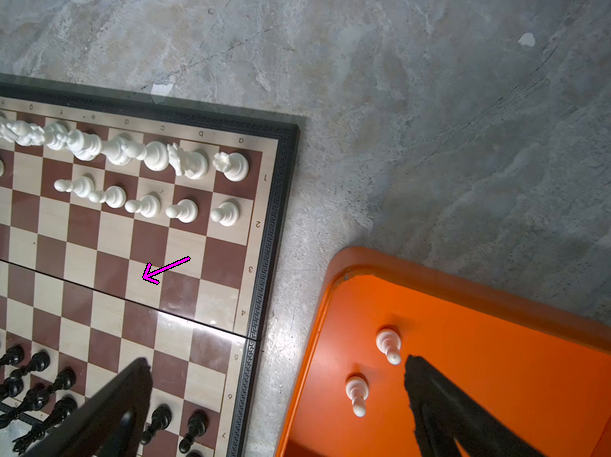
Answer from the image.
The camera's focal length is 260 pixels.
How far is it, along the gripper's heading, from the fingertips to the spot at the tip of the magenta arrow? Roughly 10.3cm.
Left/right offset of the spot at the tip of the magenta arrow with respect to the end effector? 10.1cm left.
